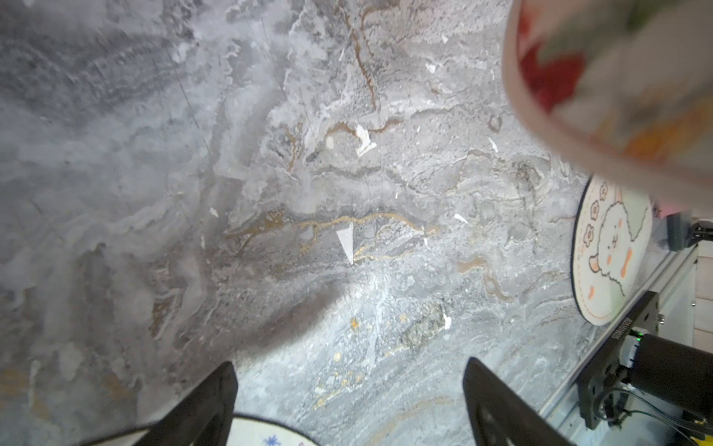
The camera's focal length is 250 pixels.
which is nearer, pixel column 98, row 105 or pixel column 378, row 106
Reply in plain English. -> Pixel column 98, row 105 is in front.
how far away is pixel column 362, row 314 from the camera in this shot
Reply in plain English. -> Roughly 135 millimeters.
Which one is farther, camera-wise: pixel column 95, row 45 or pixel column 442, row 205? Reply in plain English. -> It would be pixel column 442, row 205.
Work out whether pixel column 515, row 413 or pixel column 201, row 113 is the more distant one. Reply in plain English. -> Pixel column 201, row 113 sits farther back.
Let me check the distance from pixel column 95, row 45 to pixel column 201, row 113. Reply in plain English. -> Approximately 33 millimeters.
Roughly how far is pixel column 515, row 413 from pixel column 362, row 314 in the actual scene? Reply in plain English. -> 78 millimeters
What's the 3D distance pixel column 378, row 106 to pixel column 98, row 105? Reply in plain English. -> About 109 millimeters, straight-line.
